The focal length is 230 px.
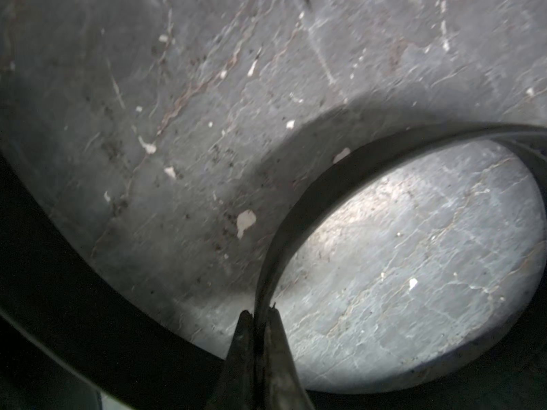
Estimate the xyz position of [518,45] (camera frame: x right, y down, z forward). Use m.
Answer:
(0.100, -0.061, 0.098)

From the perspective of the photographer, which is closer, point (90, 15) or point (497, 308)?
point (90, 15)

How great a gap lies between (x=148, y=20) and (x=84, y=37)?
0.083 ft

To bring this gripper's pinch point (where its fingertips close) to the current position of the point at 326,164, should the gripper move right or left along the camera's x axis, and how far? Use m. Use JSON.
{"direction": "right", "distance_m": 0.029}

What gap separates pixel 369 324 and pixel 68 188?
156 millimetres

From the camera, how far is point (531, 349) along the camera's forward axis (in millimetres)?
131

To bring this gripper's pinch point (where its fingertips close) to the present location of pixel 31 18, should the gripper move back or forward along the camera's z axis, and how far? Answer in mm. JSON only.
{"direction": "back", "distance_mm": 18}

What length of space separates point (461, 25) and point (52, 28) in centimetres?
15.9

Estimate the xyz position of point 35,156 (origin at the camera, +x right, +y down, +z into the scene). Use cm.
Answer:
(-10.0, -1.9, 9.0)

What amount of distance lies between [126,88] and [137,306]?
0.093 meters

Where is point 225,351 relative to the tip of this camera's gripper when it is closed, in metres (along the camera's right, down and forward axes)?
(-0.020, 0.024, 0.024)

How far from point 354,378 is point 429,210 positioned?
0.094m

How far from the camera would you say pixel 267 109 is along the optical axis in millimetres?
94

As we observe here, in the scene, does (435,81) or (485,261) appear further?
(485,261)

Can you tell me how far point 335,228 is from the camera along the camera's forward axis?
109 mm

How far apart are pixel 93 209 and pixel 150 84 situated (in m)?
0.057

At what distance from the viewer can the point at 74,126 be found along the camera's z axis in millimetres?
89

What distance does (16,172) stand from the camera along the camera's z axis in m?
0.090

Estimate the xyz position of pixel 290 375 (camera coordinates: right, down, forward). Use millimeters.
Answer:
(5, 46, 68)

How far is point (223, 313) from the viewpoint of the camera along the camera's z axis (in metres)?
0.115

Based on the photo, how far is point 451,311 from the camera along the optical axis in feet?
0.416

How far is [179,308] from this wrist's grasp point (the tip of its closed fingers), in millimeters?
44

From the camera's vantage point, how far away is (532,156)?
0.109 m

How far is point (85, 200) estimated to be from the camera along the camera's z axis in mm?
96
